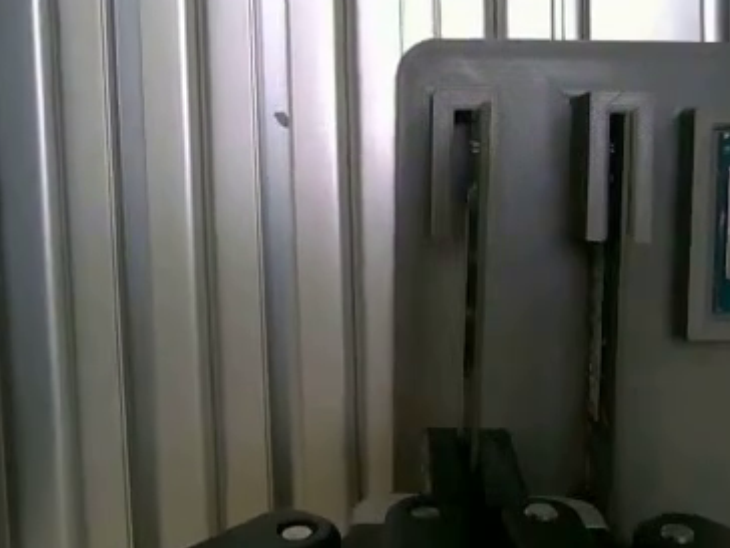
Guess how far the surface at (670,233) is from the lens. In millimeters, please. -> ~199 millimeters.
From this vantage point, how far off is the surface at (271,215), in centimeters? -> ~21.9 centimeters.
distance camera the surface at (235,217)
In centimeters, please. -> ~21.8 centimeters.
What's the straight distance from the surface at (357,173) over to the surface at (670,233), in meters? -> ~0.084 meters.
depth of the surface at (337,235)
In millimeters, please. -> ~216 millimeters.
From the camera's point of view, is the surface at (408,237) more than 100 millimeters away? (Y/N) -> Y.
